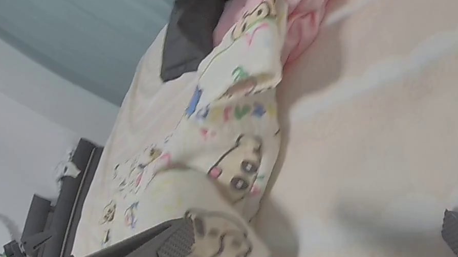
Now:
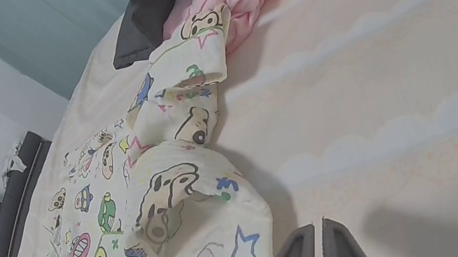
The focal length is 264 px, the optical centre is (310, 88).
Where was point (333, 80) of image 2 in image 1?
[448, 96]
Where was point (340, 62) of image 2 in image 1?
[453, 71]
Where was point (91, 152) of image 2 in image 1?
[141, 166]
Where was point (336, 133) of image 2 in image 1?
out of view
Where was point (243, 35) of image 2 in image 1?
[309, 37]
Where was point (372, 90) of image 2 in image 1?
out of view
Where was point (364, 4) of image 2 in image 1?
out of view
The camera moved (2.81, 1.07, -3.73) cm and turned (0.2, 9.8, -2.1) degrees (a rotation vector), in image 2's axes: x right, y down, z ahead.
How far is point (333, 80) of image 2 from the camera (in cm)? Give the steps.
Same point in image 1: (448, 96)
Lens distortion: too large to triangulate
Depth by eye ≈ 15.6 cm
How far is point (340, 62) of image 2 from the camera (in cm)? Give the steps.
Same point in image 1: (453, 71)
Lens distortion: too large to triangulate
Depth by eye ≈ 16.0 cm
